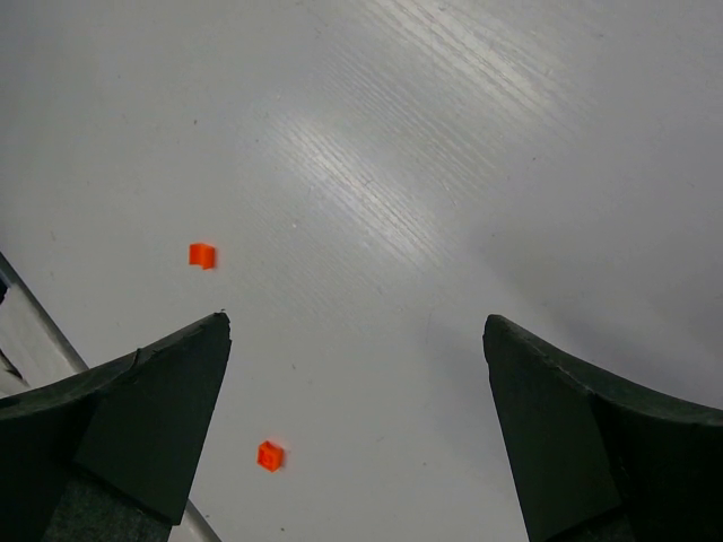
| the spot at (106, 134) distance from viewpoint | 0.357 meters |
| the spot at (32, 172) compared to the spot at (353, 297), nearer | the spot at (353, 297) |
| the spot at (315, 128) z distance from camera | 0.265 meters |
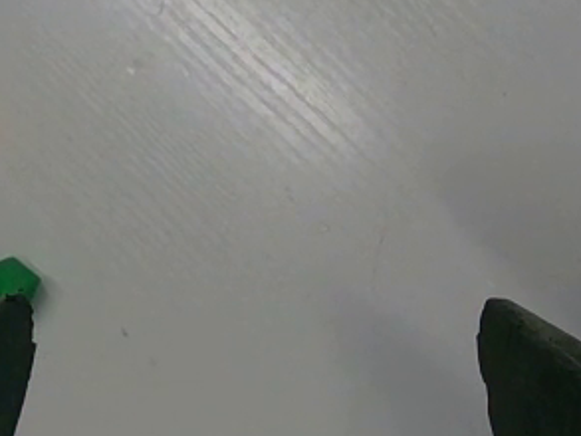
| the spot at (106, 341) distance from viewpoint | 0.299 meters |
| the spot at (274, 312) compared to the spot at (429, 113), nearer | the spot at (429, 113) |
| the spot at (165, 64) z distance from camera | 0.263 meters |
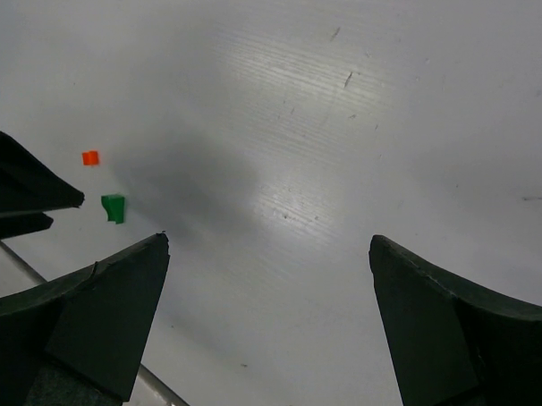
| the spot at (515, 159) distance from viewpoint | 0.216 meters |
| the spot at (344, 241) compared to the spot at (187, 284), nearer | the spot at (344, 241) |
| the spot at (217, 338) z distance from camera | 0.358 meters |
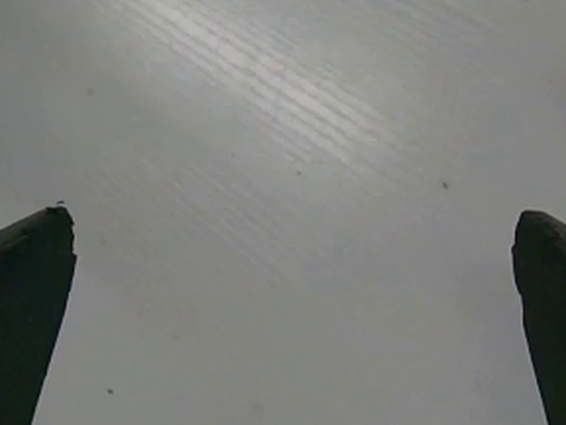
| the spot at (149, 310) distance from viewpoint | 0.351 meters |
| the spot at (204, 279) z distance from camera | 0.333 meters |
